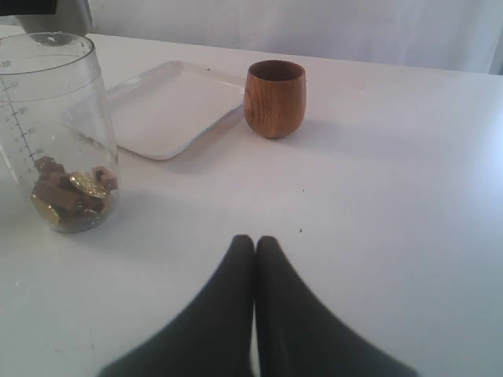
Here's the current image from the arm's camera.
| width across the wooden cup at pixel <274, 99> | 2.9 inches |
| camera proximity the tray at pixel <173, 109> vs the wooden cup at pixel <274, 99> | the wooden cup |
